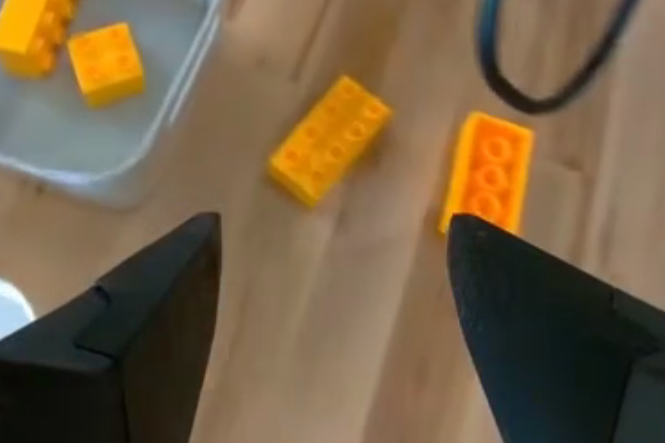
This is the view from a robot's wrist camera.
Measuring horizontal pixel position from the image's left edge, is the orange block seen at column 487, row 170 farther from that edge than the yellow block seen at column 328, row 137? yes
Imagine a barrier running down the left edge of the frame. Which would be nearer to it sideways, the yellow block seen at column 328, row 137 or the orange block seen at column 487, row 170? the yellow block
